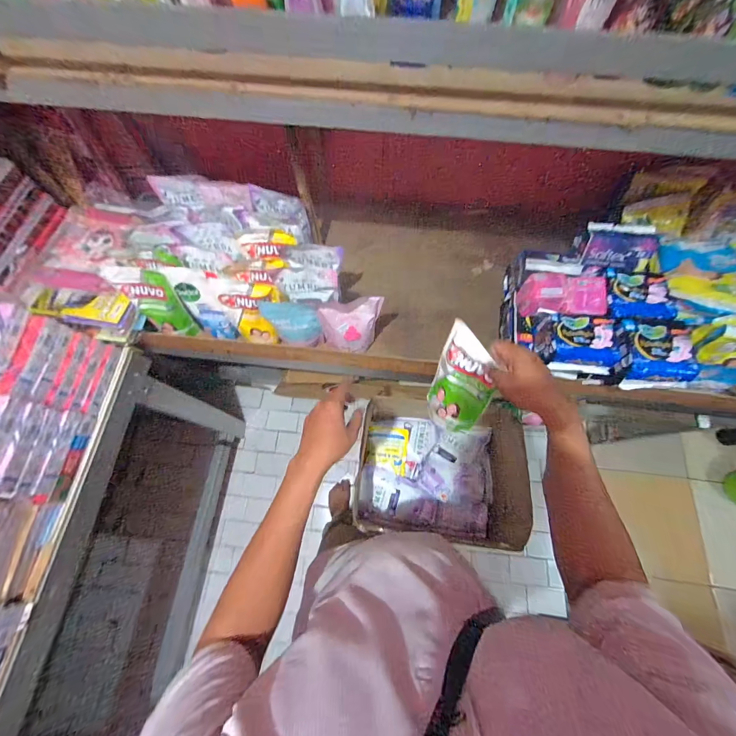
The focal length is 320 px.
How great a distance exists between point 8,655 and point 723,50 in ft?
4.635

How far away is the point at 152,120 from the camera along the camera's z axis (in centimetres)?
74.8

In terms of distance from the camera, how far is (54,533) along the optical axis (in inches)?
25.06

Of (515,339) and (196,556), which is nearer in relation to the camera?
(515,339)

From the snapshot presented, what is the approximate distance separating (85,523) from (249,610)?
0.553 metres

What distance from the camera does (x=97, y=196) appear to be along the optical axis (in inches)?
32.47

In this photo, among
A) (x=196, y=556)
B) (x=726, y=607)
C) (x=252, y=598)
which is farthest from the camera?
(x=726, y=607)

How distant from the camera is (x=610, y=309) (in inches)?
25.13

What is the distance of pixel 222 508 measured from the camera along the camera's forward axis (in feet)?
4.397

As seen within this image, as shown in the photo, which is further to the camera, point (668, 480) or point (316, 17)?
point (668, 480)

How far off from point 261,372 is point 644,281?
4.457 feet

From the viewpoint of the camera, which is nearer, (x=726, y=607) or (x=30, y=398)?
(x=30, y=398)

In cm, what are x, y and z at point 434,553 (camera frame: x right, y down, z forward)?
(8.9, 25.0, 43.3)

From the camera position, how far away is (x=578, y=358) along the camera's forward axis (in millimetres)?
609

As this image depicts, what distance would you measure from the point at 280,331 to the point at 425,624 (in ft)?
1.822

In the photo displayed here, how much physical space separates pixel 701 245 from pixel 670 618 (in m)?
0.760

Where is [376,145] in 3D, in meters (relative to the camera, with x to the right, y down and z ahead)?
(0.020, -0.530, 0.766)

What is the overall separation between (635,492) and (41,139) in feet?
8.241

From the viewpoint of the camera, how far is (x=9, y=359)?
576 millimetres

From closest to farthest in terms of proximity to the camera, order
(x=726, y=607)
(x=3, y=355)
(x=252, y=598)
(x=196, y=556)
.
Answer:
(x=252, y=598), (x=3, y=355), (x=196, y=556), (x=726, y=607)

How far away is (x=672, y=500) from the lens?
1.459 metres

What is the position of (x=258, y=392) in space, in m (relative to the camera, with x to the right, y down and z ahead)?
(-0.512, 0.116, 1.503)

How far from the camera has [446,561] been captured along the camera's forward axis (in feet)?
1.389
